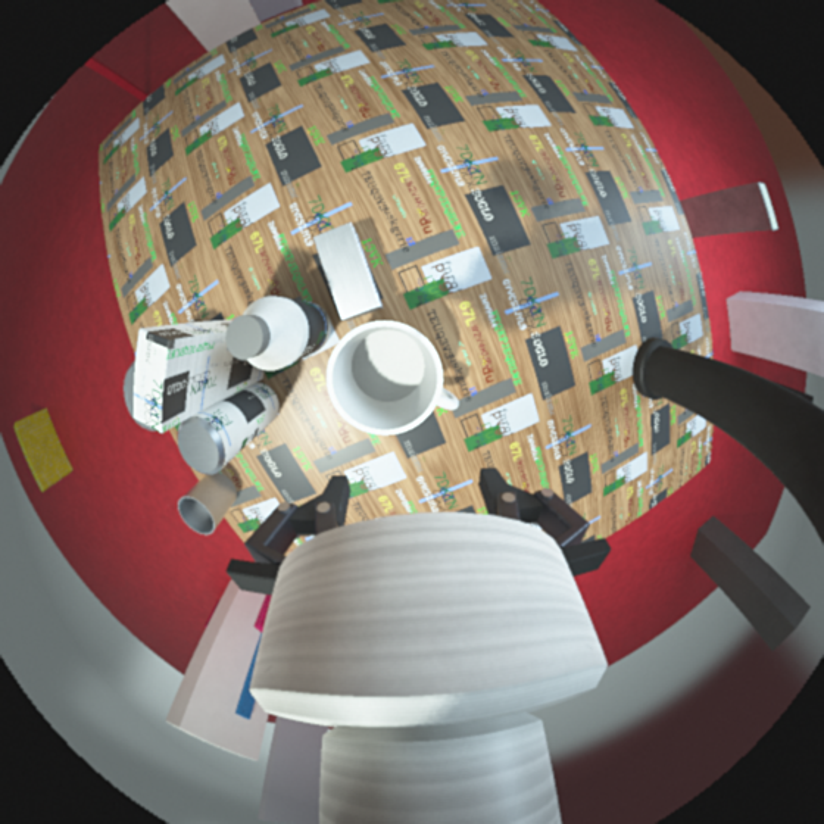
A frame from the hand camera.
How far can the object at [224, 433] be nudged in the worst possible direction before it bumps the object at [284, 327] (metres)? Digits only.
0.050
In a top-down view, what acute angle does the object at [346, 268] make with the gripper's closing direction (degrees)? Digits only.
74
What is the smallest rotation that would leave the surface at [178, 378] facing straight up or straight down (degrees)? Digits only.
90
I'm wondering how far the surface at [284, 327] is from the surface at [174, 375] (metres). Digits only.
0.087
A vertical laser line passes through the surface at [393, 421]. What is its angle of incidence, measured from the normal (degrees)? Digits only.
85
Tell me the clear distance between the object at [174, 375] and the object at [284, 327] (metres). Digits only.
0.005
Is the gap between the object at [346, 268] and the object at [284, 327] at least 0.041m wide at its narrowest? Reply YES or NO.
NO
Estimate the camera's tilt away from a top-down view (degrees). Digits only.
18
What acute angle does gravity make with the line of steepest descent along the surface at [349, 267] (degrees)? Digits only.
90
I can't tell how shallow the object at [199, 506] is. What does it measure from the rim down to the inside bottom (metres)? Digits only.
0.069
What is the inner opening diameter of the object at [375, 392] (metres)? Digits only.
0.089
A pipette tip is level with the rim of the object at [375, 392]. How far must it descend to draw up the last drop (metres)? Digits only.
0.073
